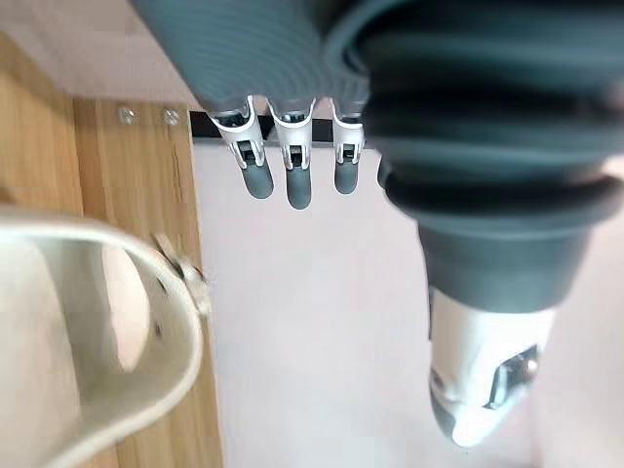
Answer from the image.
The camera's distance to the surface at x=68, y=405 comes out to 84 millimeters.
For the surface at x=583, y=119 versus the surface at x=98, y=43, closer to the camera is the surface at x=583, y=119.
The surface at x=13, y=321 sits 101 millimeters from the camera.
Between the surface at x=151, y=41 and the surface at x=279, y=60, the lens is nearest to the surface at x=279, y=60.
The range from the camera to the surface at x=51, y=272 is 121 millimeters.
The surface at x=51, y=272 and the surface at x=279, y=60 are 132 millimeters apart.
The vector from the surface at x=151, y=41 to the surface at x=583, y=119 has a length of 188 millimeters.
